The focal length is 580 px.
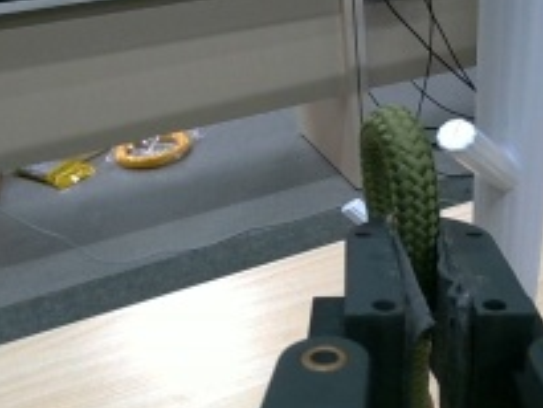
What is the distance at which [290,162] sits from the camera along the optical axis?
2.105 meters

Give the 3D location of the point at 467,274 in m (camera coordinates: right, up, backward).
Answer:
(0.030, -0.011, -0.084)

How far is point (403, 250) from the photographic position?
9.6cm

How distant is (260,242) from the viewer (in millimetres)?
1672

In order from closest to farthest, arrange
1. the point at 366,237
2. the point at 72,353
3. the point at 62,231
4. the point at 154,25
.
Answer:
the point at 366,237 → the point at 72,353 → the point at 154,25 → the point at 62,231

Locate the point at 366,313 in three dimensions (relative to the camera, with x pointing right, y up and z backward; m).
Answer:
(0.013, -0.015, -0.076)

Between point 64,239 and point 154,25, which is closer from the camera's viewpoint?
point 154,25

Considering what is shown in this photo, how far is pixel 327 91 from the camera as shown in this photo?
1.688 m

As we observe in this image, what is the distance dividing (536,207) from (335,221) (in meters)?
1.582

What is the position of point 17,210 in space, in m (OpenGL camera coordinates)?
(-0.819, -0.025, -2.045)

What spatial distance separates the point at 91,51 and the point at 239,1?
0.373 metres

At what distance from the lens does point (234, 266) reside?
1.587 meters

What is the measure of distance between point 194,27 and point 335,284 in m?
1.202

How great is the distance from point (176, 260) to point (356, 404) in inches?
63.77

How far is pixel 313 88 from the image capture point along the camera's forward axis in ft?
5.492

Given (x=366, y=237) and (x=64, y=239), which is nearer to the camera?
(x=366, y=237)

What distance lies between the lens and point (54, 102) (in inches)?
57.73

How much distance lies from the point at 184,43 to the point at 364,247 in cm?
147.6

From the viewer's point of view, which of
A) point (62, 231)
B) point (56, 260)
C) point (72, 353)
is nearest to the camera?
point (72, 353)

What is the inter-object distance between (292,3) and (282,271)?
1.231 m

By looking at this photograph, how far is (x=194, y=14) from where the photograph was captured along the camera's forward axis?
1.469 m

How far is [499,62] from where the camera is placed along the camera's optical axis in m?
0.128

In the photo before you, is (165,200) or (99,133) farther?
(165,200)
